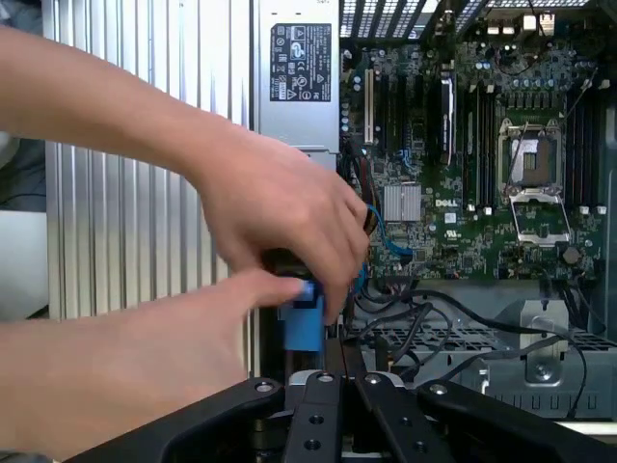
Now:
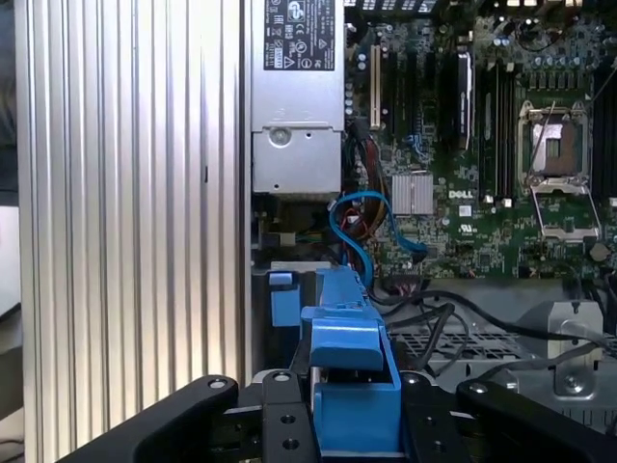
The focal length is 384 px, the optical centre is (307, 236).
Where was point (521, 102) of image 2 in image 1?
[500, 120]
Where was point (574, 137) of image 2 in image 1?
[548, 151]
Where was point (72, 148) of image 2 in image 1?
[95, 160]
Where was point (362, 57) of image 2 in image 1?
[358, 79]
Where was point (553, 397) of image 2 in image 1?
[524, 384]
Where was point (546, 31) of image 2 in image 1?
[523, 55]
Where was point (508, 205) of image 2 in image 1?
[488, 213]
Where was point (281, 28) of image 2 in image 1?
[285, 65]
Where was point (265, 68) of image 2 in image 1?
[271, 99]
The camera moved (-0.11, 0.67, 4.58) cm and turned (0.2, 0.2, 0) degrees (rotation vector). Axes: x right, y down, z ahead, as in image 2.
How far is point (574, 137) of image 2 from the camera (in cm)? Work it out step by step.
Match in image 1: (548, 151)
Lens distortion: small
Without the rotation = (548, 151) rotated by (-0.2, -0.2, 0) degrees = (546, 153)
Disparity in x = 546 - 574 = -28 px
Pixels from centre = 546 - 307 = 239 px
Depth = (focal length * move right - pixels from centre * move ahead) / disparity = (384 * (-0.11) - 239 * 4.58) / (-28) = (-42.24 - 1094.62) / (-28) = -1136.86 / (-28) = 40.6 cm
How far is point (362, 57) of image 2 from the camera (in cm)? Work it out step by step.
Match in image 1: (358, 79)
Lens distortion: small
Without the rotation = (358, 79) rotated by (-0.2, -0.2, 0) degrees = (357, 81)
Disparity in y = 81 - 57 = 24 px
Pixels from centre = 81 - 236 = -155 px
Depth = (focal length * move down - pixels from centre * move ahead) / disparity = (384 * 0.67 - (-155) * 4.58) / 24 = (257.28 - (-709.9)) / 24 = 967.18 / 24 = 40.3 cm
